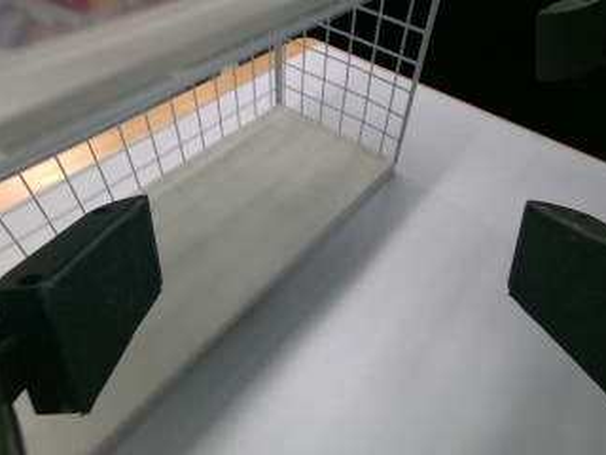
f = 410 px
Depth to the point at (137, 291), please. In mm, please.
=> 89
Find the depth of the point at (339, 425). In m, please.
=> 0.255
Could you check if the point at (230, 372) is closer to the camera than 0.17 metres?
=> no
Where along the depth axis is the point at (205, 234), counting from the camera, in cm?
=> 33.4
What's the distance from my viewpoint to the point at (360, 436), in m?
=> 0.251
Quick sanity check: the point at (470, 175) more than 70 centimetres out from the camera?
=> no
